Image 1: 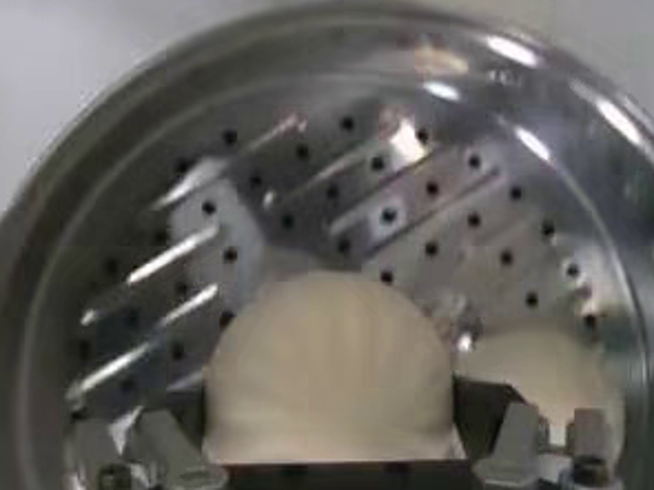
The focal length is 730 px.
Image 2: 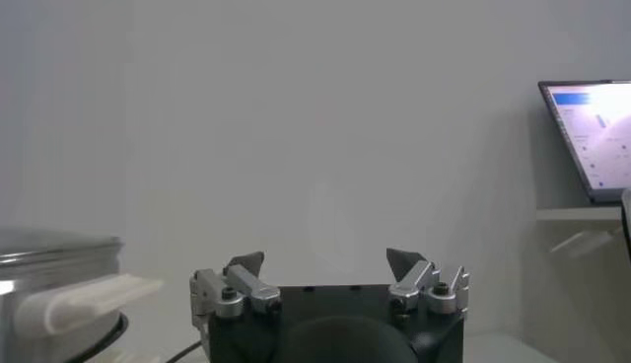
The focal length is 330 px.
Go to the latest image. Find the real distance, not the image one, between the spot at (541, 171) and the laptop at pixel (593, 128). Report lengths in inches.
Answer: 4.3
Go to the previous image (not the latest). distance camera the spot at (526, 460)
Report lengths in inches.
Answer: 6.4
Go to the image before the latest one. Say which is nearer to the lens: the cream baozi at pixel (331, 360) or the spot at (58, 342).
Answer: cream baozi at pixel (331, 360)
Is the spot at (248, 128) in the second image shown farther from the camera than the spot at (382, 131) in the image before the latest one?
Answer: yes
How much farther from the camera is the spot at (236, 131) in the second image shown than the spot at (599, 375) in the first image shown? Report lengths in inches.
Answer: 11.4
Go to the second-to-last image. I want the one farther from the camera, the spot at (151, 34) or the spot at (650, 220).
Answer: spot at (151, 34)
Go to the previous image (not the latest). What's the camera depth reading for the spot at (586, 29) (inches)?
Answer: 20.7
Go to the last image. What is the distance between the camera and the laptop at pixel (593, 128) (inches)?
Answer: 23.3
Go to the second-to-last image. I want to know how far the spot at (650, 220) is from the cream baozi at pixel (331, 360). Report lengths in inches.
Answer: 6.2
